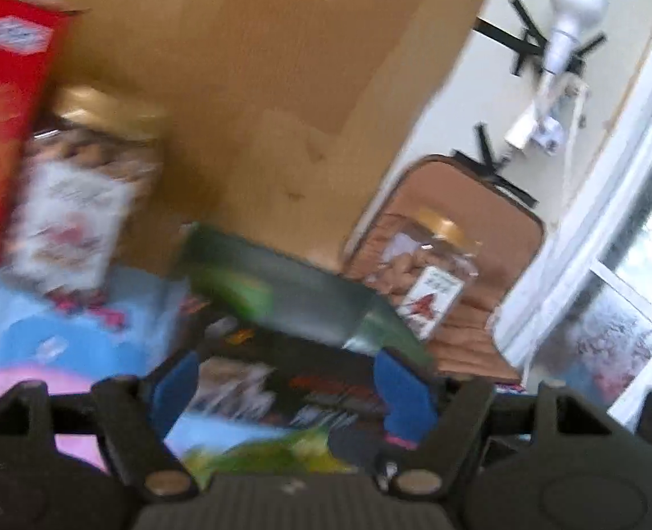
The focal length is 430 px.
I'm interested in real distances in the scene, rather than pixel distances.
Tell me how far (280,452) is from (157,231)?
27.8cm

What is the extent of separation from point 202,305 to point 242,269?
119 millimetres

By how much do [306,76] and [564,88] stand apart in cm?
35.6

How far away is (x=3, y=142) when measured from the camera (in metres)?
0.201

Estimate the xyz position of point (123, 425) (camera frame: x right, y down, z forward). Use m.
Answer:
(-0.039, 0.032, 0.072)

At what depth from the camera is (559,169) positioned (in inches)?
24.26

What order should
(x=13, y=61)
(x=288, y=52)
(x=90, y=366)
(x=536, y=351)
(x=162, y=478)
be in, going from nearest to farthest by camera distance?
1. (x=162, y=478)
2. (x=13, y=61)
3. (x=90, y=366)
4. (x=288, y=52)
5. (x=536, y=351)

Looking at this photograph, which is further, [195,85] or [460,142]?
[460,142]

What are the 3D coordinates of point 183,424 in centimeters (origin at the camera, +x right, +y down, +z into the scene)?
(-8.7, 10.0, 24.0)

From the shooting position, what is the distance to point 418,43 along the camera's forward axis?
0.414 metres

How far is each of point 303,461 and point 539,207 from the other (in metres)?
0.601

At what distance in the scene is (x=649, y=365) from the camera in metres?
0.505

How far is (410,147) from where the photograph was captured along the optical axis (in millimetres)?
492

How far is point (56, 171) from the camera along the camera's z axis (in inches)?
8.70

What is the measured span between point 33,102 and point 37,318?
0.467 ft

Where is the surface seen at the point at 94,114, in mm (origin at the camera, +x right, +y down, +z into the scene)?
(-143, -94, 223)

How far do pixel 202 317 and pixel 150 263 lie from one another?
0.206 m

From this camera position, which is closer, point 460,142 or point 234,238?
point 234,238

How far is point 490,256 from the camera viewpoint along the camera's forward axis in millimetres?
638

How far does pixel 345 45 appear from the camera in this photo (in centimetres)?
38.7

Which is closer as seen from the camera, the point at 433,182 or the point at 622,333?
the point at 433,182

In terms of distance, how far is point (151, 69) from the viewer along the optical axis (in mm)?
331

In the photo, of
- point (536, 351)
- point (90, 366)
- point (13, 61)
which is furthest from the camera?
point (536, 351)
